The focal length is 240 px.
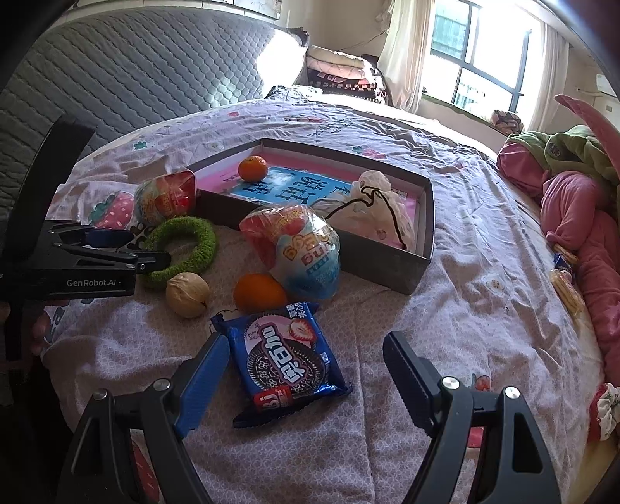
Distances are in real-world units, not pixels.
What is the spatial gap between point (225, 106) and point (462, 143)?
0.987 meters

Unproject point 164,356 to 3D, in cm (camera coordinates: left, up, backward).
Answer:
(9.4, -5.6, -12.9)

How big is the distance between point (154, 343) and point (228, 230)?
0.129 m

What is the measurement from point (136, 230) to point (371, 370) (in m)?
0.264

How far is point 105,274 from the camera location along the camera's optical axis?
10.5cm

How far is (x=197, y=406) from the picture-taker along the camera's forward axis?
70 mm

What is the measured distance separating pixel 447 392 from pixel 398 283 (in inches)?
5.00

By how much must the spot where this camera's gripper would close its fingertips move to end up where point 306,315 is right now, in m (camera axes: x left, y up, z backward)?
(0.002, 0.012, -0.007)

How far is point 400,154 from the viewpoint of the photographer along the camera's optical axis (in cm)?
47.9

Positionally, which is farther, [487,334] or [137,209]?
[137,209]

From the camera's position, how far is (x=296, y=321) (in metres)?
0.134

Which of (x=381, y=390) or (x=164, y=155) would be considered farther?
(x=164, y=155)

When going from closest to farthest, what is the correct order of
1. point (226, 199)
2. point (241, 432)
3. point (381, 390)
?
point (241, 432)
point (381, 390)
point (226, 199)

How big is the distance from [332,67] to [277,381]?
206.2cm

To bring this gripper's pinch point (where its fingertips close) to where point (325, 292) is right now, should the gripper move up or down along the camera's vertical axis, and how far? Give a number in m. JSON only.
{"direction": "up", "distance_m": 0.023}

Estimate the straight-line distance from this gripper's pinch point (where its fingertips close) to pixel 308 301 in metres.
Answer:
0.033

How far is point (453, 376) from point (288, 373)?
109 millimetres

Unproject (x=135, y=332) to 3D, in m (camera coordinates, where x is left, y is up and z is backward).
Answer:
(0.124, -0.044, -0.135)

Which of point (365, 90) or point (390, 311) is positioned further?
point (365, 90)

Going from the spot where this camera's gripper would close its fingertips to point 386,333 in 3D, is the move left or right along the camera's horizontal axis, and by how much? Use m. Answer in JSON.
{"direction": "right", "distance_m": 0.054}

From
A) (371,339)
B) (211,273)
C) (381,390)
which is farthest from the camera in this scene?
(211,273)

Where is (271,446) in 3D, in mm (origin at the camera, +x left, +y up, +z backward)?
(19, -94, -102)

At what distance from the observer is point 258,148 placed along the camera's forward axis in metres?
0.386

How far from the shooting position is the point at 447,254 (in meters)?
0.218

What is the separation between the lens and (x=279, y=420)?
114mm

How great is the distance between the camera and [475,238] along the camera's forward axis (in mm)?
253

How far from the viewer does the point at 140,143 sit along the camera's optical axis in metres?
0.415
